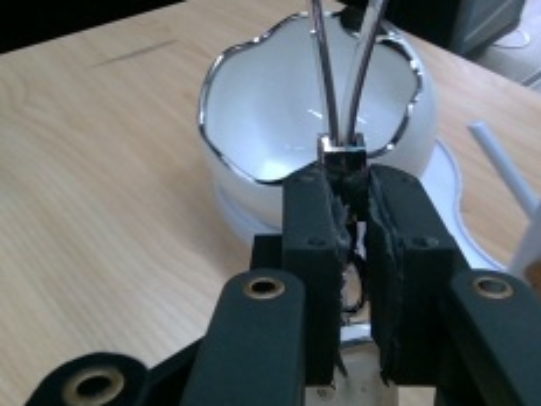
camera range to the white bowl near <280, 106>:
13.3 in.
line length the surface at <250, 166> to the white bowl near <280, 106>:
1.8 in.
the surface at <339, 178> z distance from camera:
4.4 in.
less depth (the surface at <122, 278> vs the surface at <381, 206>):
The surface at <381, 206>.
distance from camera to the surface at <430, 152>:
10.3 in.
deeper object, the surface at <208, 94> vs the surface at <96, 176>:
The surface at <96, 176>.
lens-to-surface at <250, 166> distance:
13.0 in.
